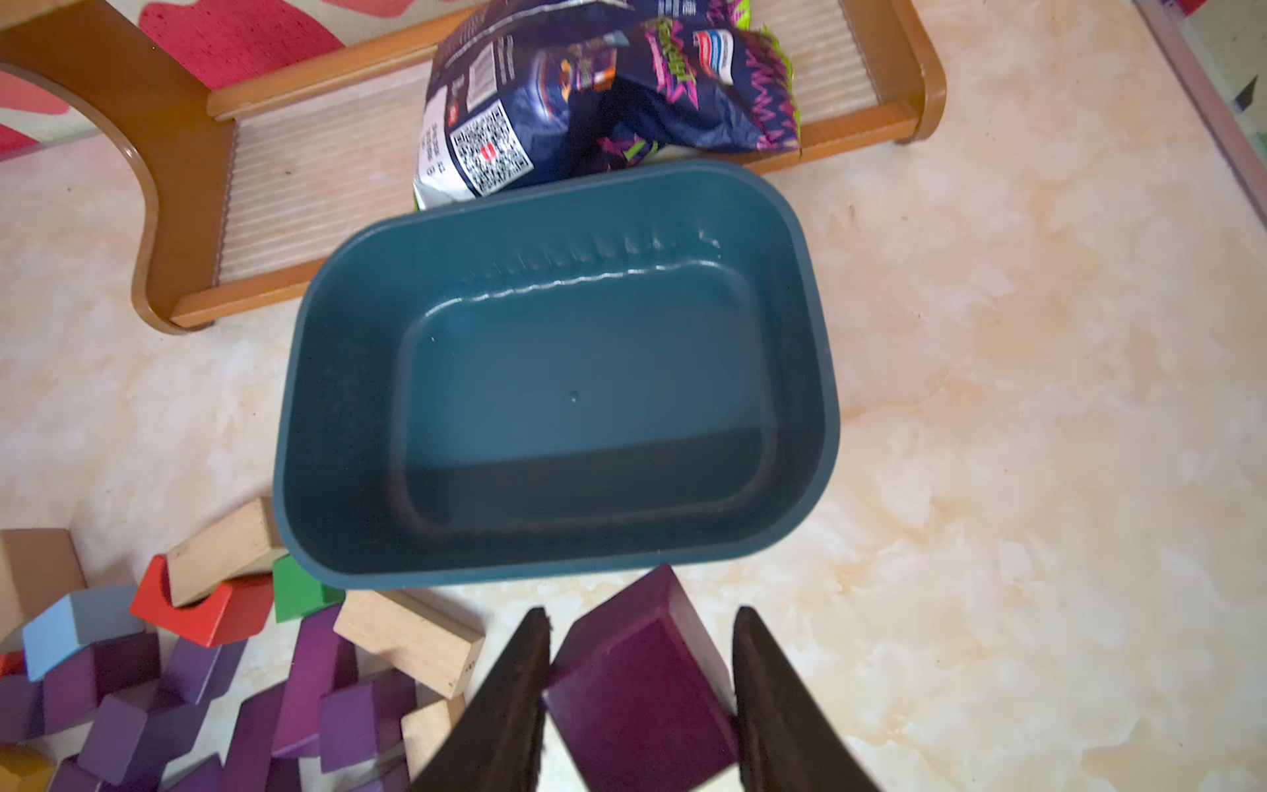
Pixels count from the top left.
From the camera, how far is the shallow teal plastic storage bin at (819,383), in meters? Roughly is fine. About 0.17 meters
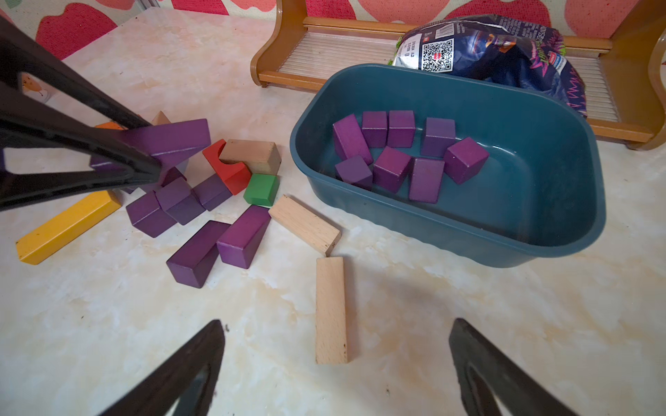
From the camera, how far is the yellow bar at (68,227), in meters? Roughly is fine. About 0.25 meters
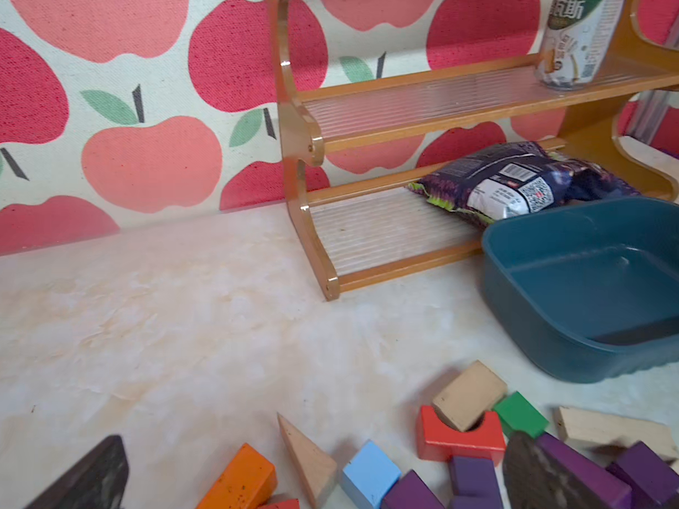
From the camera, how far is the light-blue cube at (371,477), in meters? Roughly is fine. About 0.25 meters
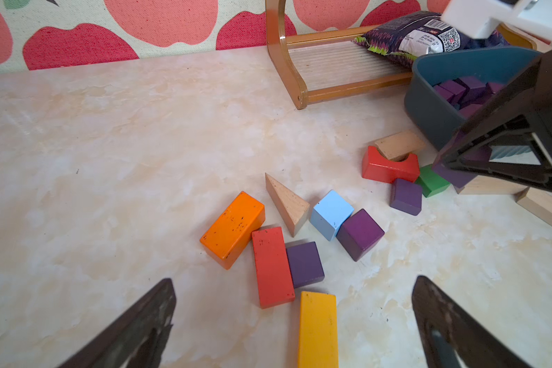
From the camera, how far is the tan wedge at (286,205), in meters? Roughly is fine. About 0.23 meters
